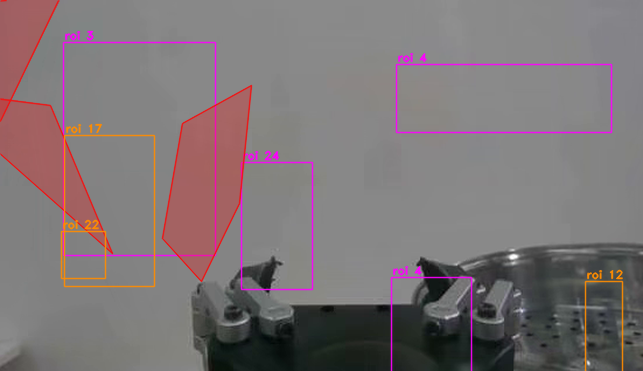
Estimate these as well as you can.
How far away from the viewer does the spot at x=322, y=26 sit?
Around 636mm.
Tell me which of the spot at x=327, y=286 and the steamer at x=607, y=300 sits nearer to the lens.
Should be the steamer at x=607, y=300.
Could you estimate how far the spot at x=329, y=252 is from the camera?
The depth is 680mm.
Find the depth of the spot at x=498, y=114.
Roughly 671mm.
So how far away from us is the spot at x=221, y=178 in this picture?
It's roughly 654mm from the lens.
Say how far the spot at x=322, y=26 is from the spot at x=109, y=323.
Somewhere around 625mm.
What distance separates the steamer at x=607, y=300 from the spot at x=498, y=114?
That's roughly 359mm.
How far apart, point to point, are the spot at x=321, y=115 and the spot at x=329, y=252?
Around 238mm, point to point.
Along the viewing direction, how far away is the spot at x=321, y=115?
The camera is 652mm from the spot at x=321, y=115.
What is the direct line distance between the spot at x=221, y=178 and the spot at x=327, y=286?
It comes to 264mm.
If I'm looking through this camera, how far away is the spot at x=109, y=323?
Roughly 673mm.
